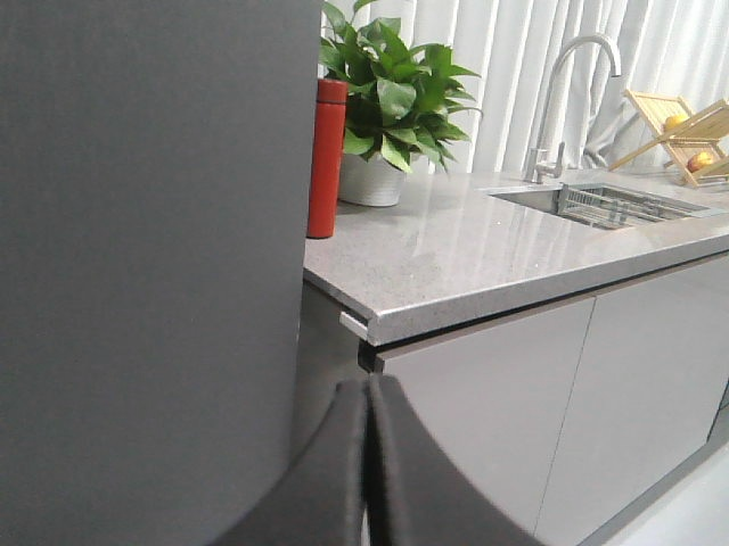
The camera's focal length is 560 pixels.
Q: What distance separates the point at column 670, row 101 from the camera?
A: 205.1 cm.
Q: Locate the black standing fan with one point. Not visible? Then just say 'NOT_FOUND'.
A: NOT_FOUND
